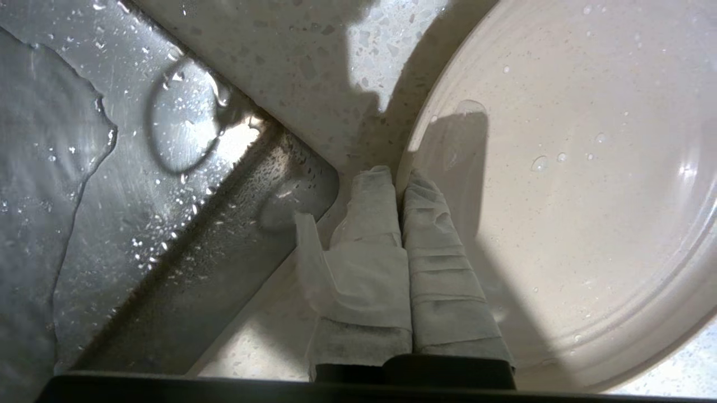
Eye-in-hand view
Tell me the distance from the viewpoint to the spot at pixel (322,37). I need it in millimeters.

130

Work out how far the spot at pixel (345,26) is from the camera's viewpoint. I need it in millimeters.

130

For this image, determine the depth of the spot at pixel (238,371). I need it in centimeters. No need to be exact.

16

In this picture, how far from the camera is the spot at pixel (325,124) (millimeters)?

137

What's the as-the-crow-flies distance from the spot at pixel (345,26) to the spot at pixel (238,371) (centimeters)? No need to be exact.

15

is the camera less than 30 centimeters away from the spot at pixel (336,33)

Yes.

